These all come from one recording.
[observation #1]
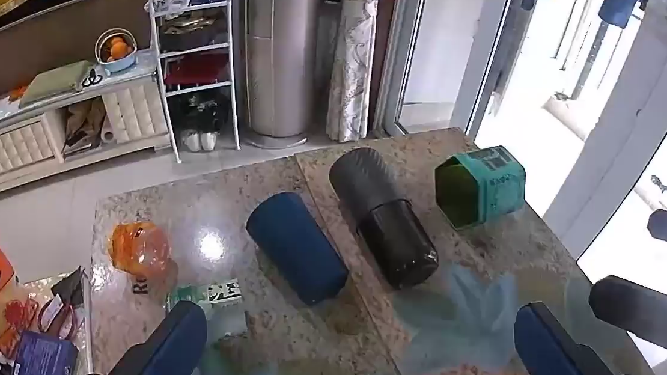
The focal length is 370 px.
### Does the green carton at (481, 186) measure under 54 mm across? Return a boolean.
false

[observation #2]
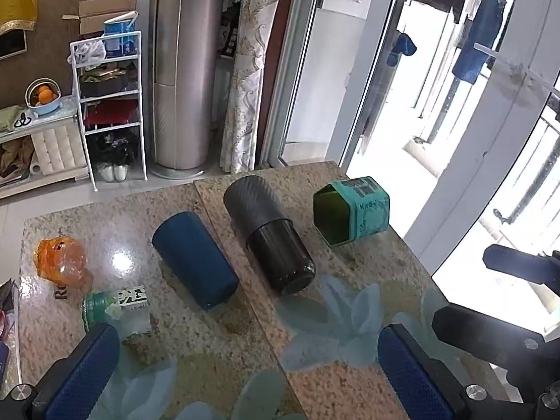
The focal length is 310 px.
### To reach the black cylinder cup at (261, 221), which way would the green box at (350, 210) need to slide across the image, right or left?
left

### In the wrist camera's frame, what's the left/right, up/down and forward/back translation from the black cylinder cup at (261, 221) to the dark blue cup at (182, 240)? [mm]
left by 100 mm; down by 25 mm; back by 38 mm

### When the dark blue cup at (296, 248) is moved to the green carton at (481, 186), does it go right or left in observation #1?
right

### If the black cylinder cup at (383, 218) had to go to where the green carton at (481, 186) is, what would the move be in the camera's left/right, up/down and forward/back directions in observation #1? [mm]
right by 122 mm; up by 38 mm; forward by 22 mm

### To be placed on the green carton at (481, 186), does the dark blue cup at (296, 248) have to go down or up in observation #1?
up

